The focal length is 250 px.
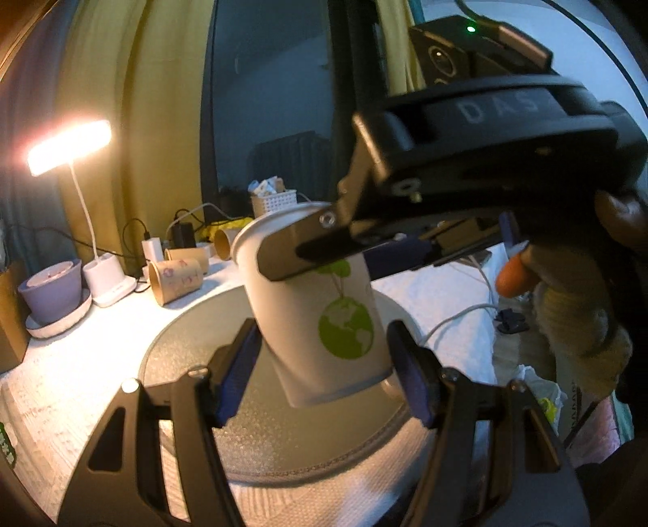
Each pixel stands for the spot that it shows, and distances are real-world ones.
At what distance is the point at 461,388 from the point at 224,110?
2.607 feet

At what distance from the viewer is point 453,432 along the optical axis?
47mm

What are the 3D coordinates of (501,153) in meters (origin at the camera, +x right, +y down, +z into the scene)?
(0.037, -0.022, 0.038)

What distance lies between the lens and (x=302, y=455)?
13.0cm

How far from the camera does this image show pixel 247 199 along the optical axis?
0.746 m

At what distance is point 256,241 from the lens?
105mm

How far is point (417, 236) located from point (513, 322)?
159.6cm

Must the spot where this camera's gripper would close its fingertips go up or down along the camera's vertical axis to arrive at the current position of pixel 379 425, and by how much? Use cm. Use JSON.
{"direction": "down", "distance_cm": 8.4}

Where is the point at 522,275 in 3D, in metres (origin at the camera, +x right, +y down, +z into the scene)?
(0.085, 0.006, 0.081)

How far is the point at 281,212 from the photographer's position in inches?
4.11

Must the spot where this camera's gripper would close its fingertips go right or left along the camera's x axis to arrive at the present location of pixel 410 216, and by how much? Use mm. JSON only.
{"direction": "right", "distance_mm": 21}

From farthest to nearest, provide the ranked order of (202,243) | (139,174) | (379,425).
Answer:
(202,243) > (139,174) > (379,425)

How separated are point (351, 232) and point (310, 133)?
1.048 meters

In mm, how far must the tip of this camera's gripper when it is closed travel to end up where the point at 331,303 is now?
39

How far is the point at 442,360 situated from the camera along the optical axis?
20.3 centimetres

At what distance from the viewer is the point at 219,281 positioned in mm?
418

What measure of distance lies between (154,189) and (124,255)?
15.9cm

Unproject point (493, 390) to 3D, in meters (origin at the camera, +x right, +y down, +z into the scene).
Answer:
(0.061, 0.046, 0.064)

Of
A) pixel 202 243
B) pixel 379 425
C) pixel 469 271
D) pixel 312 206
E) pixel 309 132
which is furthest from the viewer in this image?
pixel 309 132

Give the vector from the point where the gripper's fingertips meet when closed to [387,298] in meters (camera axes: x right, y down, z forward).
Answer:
(0.087, 0.013, 0.192)

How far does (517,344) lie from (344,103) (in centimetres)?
164.4

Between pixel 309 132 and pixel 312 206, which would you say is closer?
pixel 312 206

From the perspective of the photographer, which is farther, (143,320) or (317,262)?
(143,320)

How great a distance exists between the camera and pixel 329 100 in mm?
1037

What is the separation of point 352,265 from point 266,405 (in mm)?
145

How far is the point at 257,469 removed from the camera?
11.9cm
